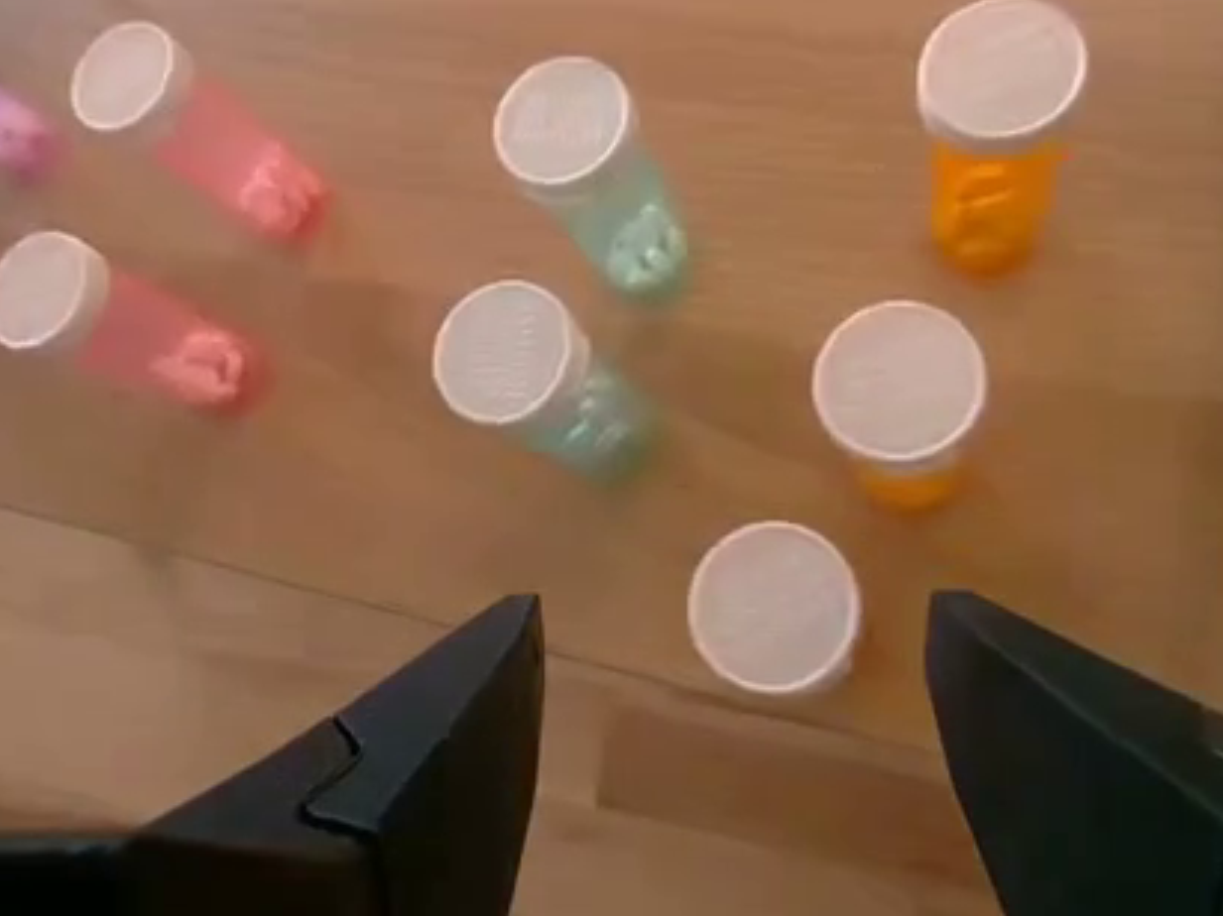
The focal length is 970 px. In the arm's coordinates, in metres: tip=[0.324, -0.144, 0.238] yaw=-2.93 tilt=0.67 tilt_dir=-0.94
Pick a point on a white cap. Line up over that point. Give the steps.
White cap: pixel (1007, 57)
Going straight down, the gripper lands at: (805, 648)
Error right in the image ≈ 0.036 m
Error up in the image ≈ 0.093 m
Image right, in the arm's axes = (cos(yaw), sin(yaw)) = (cos(-2.93), sin(-2.93)) = (-0.978, -0.210)
Image up, in the arm's axes = (-sin(yaw), cos(yaw)) = (0.210, -0.978)
Move = error right · image right + error up · image up = 0.036 · (-0.978, -0.210) + 0.093 · (0.210, -0.978) = (-0.016, -0.099) m
New position = tip + move = (0.324, -0.144) + (-0.016, -0.099) = (0.308, -0.243) m
Length of the move = √((-0.016)² + (-0.099)²) = 0.100 m
Lined up before moving (within 0.02 m)? 0.100 ≥ 0.02, so no
